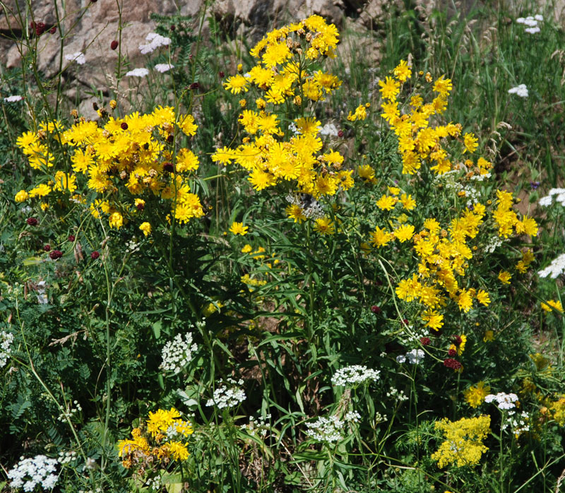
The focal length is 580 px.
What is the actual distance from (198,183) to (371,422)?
1243 millimetres

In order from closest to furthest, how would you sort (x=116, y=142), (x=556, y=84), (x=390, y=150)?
(x=116, y=142) → (x=390, y=150) → (x=556, y=84)

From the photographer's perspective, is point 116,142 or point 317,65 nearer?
point 116,142

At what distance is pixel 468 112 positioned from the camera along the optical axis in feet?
14.0

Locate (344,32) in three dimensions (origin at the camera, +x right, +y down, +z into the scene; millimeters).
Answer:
(543, -1876, 5086)

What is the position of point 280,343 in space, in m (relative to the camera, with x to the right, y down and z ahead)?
(-0.01, 0.43, 2.58)

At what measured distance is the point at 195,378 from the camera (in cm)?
263

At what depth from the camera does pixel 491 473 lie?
224cm

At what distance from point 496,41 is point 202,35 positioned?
8.07 ft

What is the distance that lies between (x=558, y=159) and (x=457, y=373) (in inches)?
86.2

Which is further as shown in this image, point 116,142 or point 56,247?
point 56,247

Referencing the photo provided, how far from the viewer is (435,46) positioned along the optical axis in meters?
4.73

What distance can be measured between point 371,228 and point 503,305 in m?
1.21

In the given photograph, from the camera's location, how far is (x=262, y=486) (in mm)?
2180

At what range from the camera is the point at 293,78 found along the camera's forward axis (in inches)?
87.7

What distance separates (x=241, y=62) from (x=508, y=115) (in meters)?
2.16

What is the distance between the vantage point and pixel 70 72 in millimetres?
4832

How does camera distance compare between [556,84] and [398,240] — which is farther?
[556,84]

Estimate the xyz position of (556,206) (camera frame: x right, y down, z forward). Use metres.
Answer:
(1.67, -0.24, 3.53)

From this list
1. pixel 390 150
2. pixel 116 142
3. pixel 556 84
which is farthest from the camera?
pixel 556 84

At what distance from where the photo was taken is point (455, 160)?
3.69 m

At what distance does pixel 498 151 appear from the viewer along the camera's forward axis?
3236mm

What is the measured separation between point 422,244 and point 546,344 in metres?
1.31
